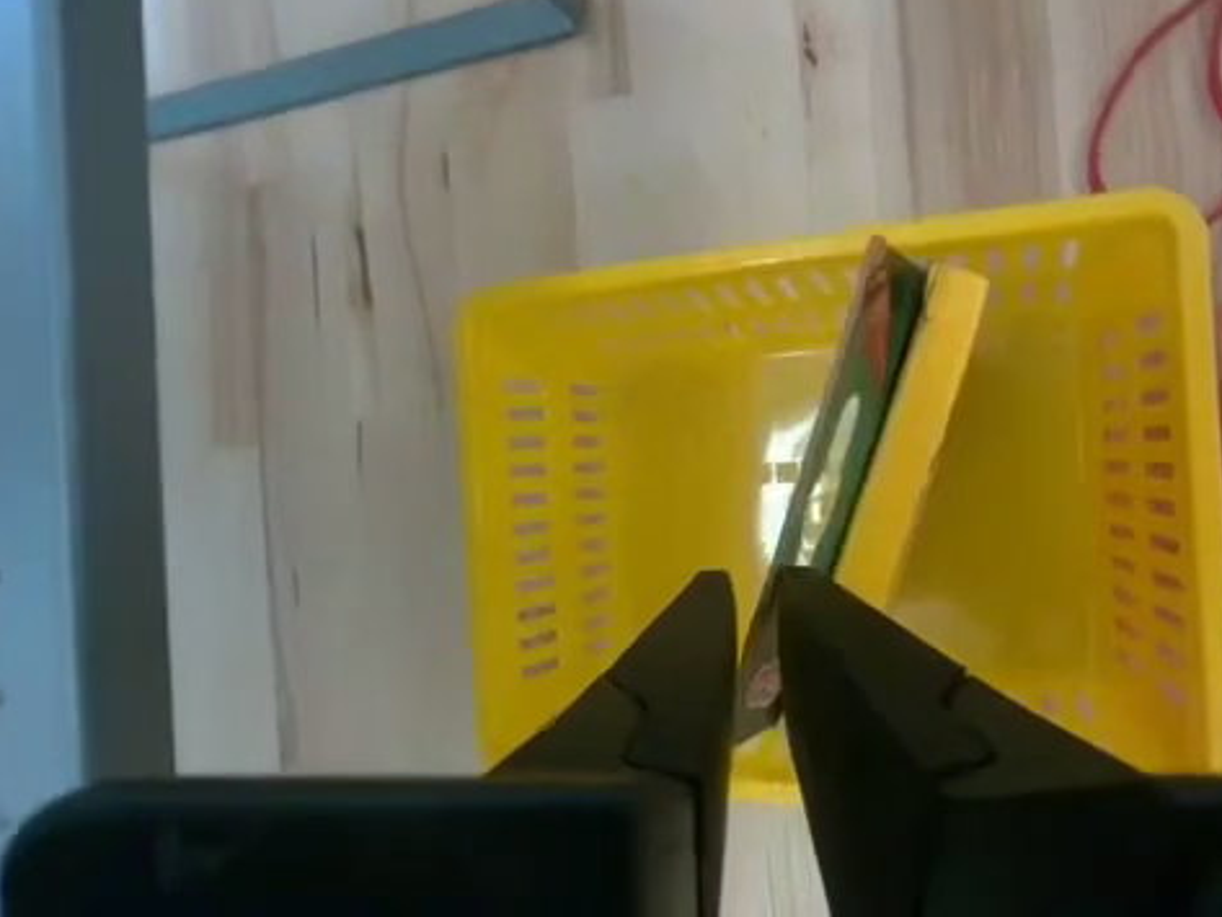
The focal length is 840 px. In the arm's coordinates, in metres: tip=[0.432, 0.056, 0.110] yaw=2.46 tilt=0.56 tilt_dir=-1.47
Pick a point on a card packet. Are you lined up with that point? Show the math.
Card packet: at (866, 453)
Going straight down, the gripper lands at: (908, 550)
Offset right in the image ~ 0.012 m (measured in the arm's xy plane; from this camera angle, the point appears left of the landing spot)
Offset up in the image ~ 0.020 m
Image right, in the arm's axes = (cos(yaw), sin(yaw)) = (cos(2.46), sin(2.46)) = (-0.777, 0.630)
Image up, in the arm's axes = (-sin(yaw), cos(yaw)) = (-0.630, -0.777)
Move = offset right * image right + offset up * image up = 0.012 * (-0.777, 0.630) + 0.020 * (-0.630, -0.777) = (-0.022, -0.008) m
New position = tip + move = (0.432, 0.056) + (-0.022, -0.008) = (0.410, 0.048) m
Length of the move = sqrt((-0.022)**2 + (-0.008)**2) = 0.023 m
Lined up (within 0.02 m)? 0.023 >= 0.02, so no
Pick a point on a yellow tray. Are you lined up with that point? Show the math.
Yellow tray: at (530, 504)
Going straight down, the gripper lands at: (908, 550)
Offset right in the image ~ -0.083 m
Offset up in the image ~ 0.013 m
Image right, in the arm's axes = (cos(yaw), sin(yaw)) = (cos(2.46), sin(2.46)) = (-0.777, 0.630)
Image up, in the arm's axes = (-sin(yaw), cos(yaw)) = (-0.630, -0.777)
Move = offset right * image right + offset up * image up = -0.083 * (-0.777, 0.630) + 0.013 * (-0.630, -0.777) = (0.056, -0.062) m
New position = tip + move = (0.432, 0.056) + (0.056, -0.062) = (0.488, -0.006) m
Length of the move = sqrt(0.056**2 + (-0.062)**2) = 0.084 m
Lined up (within 0.02 m)? 0.084 >= 0.02, so no
